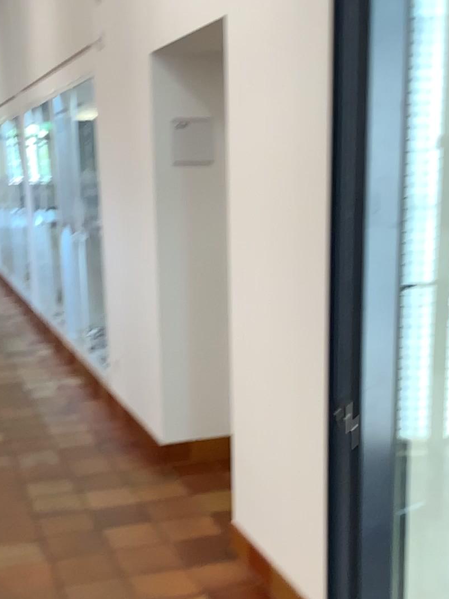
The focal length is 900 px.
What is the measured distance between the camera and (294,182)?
2.92 m

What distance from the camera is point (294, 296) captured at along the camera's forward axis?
3.01 meters

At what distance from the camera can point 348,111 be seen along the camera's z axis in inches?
56.8

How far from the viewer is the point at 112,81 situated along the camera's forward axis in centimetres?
475

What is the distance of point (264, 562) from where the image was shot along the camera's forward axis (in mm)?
3358

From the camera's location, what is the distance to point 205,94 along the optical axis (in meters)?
4.59

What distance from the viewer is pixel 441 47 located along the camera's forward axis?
2.00 metres

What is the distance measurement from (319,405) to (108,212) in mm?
2482

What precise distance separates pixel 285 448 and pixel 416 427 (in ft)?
2.81

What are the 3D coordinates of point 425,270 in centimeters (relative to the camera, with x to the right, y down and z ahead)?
(45, -6, 206)

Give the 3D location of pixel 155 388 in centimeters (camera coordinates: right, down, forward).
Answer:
(-37, 48, 472)

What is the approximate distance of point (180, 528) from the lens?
3.99 meters

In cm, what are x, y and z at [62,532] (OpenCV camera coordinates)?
(-73, 104, 394)

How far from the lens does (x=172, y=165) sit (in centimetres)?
461
